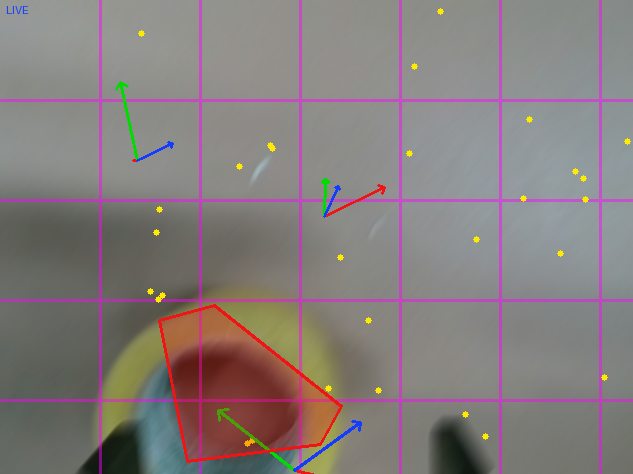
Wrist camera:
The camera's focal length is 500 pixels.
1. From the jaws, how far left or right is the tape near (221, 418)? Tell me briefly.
Roughly 4.1cm left.
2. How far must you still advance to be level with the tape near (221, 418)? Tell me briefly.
Roughly 9.5cm ahead of the tips.
